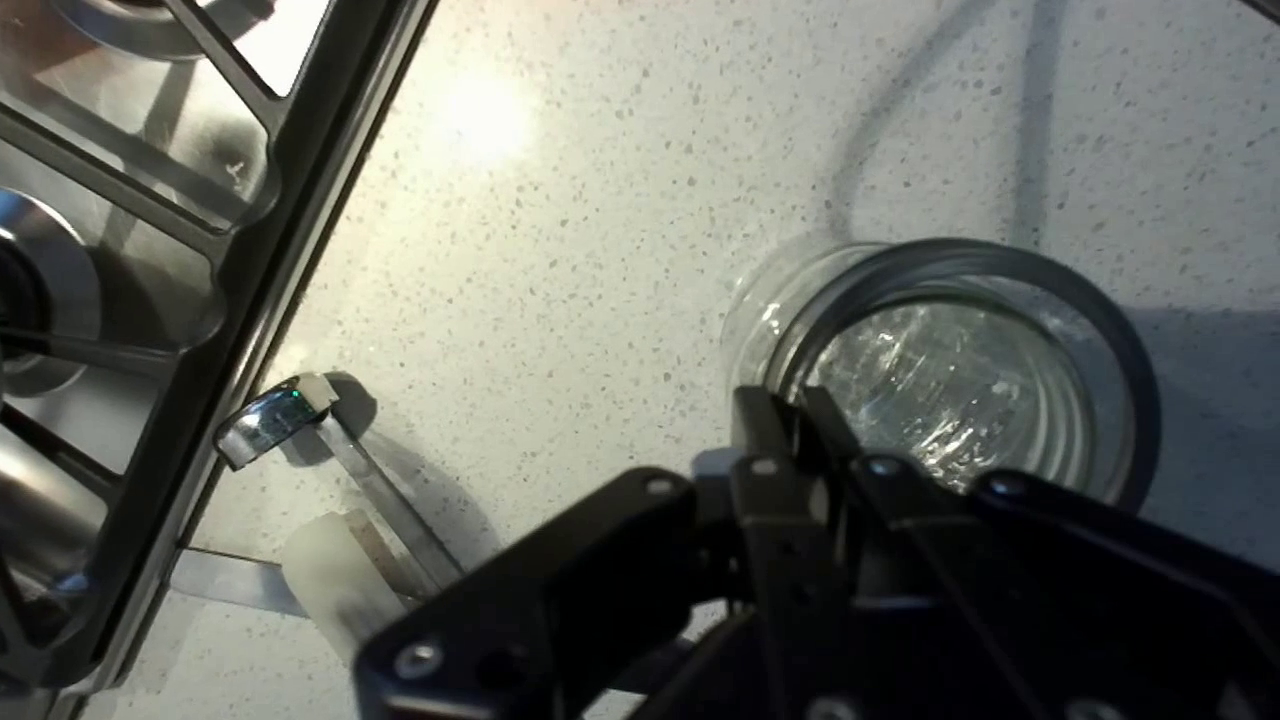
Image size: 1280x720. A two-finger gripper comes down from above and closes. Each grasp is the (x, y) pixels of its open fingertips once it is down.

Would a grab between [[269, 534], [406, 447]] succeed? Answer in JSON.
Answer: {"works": false, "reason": "misses"}

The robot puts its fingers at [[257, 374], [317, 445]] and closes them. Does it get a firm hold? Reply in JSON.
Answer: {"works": true}

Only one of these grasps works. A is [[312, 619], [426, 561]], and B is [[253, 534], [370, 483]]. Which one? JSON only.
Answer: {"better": "A", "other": "slips"}

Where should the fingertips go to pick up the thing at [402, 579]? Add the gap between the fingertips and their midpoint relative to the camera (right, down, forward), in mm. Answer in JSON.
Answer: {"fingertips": [[287, 513], [383, 625]], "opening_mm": 79, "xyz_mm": [-163, 111, 390]}

